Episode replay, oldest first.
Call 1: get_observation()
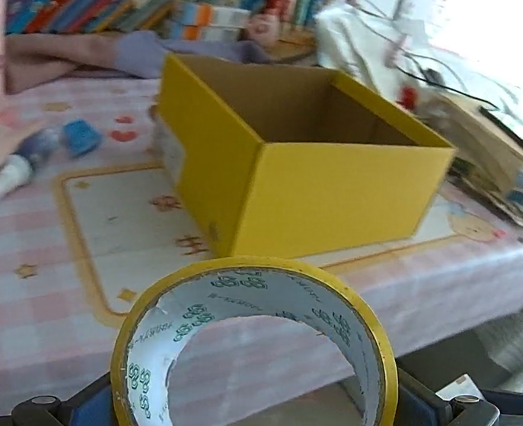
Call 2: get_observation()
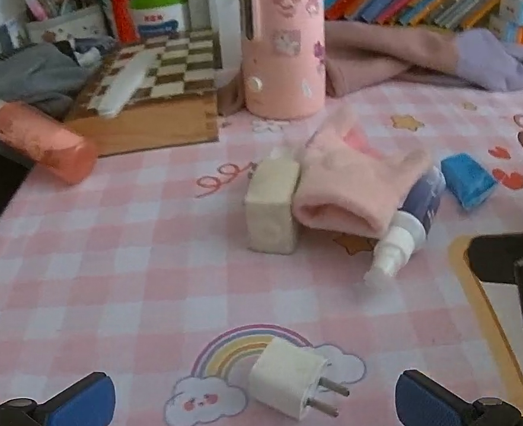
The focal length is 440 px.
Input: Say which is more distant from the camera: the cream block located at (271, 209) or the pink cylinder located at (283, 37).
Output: pink cylinder
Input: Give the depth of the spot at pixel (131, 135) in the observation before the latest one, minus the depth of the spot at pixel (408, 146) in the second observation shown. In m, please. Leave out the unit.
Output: 0.124
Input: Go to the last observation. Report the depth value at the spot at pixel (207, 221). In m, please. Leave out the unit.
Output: 0.317
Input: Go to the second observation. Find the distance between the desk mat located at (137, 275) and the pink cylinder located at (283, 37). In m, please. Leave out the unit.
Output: 0.252
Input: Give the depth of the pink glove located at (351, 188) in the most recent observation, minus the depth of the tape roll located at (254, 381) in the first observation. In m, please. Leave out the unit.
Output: -0.116
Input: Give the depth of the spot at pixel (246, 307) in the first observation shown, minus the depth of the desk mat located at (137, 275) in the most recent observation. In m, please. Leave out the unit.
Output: -0.137
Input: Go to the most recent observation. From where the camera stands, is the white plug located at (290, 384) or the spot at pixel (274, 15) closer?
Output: white plug located at (290, 384)
